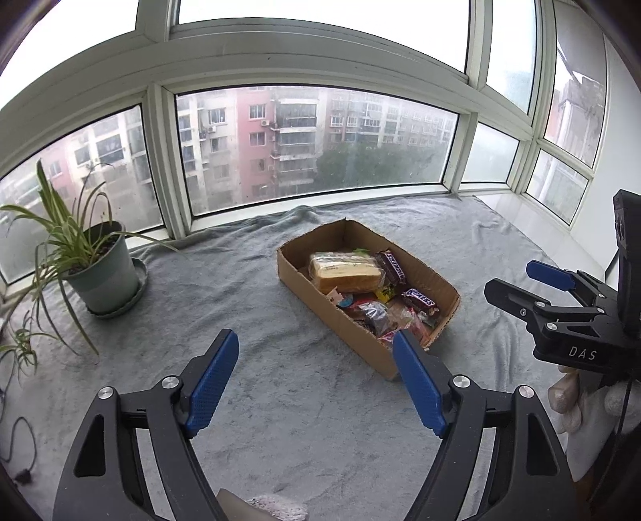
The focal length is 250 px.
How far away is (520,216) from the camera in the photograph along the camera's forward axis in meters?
0.770

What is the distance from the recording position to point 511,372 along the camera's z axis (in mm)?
274

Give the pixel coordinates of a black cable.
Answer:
(23,476)

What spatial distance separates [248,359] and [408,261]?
0.292 m

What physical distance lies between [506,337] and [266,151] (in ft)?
2.002

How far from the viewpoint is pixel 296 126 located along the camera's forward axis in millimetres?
482

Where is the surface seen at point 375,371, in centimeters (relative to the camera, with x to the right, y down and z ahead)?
(7.8, 13.7, 29.6)

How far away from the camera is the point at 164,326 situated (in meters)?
0.319

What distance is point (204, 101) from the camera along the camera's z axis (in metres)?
0.360

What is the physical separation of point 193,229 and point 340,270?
1.111 ft

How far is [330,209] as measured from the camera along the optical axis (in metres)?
0.606

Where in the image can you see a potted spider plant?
(100, 269)

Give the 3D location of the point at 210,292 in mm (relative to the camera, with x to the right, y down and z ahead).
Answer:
(-174, 43, 379)

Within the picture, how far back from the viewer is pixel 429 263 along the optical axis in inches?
18.63

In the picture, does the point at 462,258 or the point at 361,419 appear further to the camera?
the point at 462,258

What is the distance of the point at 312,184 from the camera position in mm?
600

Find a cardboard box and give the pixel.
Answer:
(297,277)

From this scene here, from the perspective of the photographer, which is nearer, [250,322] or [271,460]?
[271,460]

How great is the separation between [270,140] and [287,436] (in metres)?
0.533

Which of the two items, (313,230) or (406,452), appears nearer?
(406,452)
